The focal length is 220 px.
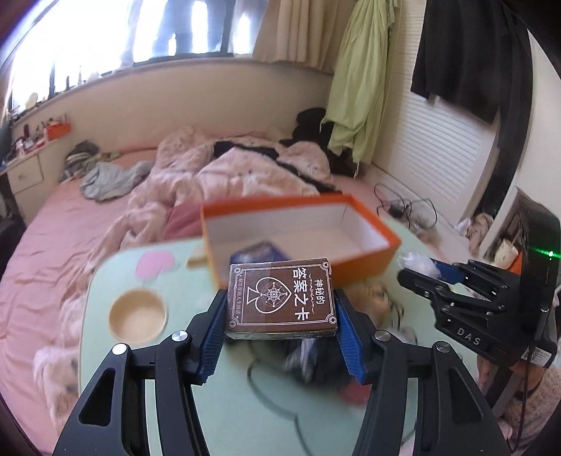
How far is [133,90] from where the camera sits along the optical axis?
0.845 m

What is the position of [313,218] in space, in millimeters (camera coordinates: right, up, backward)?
(50, 32, -335)

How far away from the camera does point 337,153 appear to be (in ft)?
3.465

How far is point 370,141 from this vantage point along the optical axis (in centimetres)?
93.6

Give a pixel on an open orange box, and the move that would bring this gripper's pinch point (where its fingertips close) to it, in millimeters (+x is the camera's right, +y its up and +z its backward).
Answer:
[302, 232], offset (33, 45, -211)

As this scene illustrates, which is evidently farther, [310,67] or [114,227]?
[310,67]

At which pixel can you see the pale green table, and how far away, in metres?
[245,414], 0.138 metres

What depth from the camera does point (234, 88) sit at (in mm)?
1076

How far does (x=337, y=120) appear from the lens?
3.089 ft

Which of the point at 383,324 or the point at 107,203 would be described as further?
the point at 107,203

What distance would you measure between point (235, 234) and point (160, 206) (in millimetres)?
326

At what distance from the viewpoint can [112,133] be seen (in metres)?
0.951

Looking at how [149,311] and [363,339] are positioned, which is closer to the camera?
[363,339]

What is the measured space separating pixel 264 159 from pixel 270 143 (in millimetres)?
548

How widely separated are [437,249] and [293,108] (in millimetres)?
1206

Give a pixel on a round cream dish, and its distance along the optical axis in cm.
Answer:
[137, 317], 19.4 cm

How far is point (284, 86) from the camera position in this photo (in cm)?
115.1

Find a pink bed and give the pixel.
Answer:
(53, 246)

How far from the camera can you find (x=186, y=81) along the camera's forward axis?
0.951m

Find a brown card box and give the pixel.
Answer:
(281, 298)

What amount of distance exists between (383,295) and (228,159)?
575 mm

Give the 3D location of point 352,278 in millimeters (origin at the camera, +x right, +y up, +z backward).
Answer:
(88, -50, -254)
